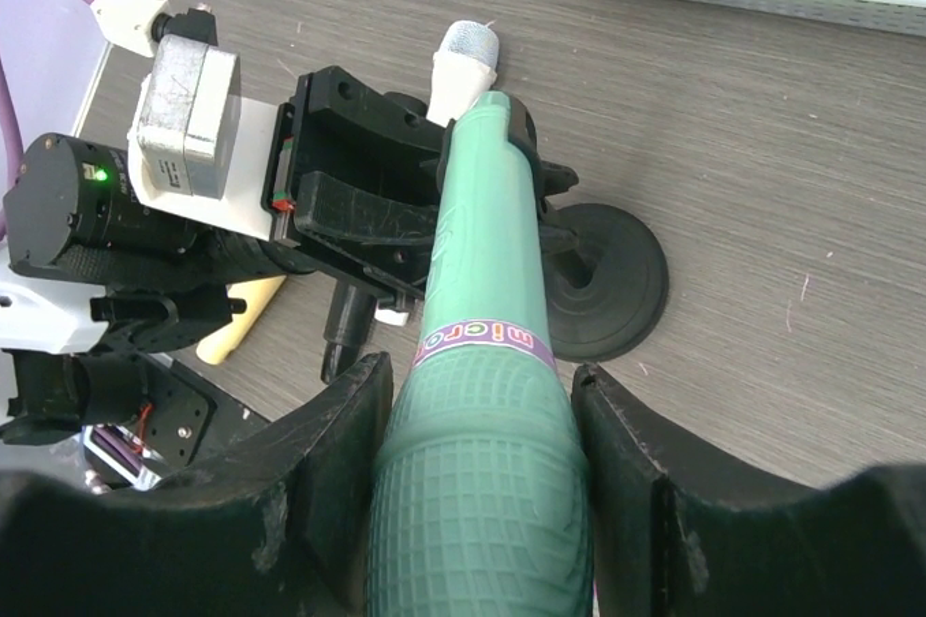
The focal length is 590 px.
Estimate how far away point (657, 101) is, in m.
0.415
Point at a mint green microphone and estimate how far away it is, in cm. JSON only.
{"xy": [478, 541], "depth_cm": 9.5}
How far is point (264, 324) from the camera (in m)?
0.524
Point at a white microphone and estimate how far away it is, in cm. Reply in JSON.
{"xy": [466, 53], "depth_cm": 42.4}
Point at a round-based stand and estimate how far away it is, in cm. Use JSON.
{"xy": [608, 279], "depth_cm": 40.0}
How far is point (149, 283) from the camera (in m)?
0.274
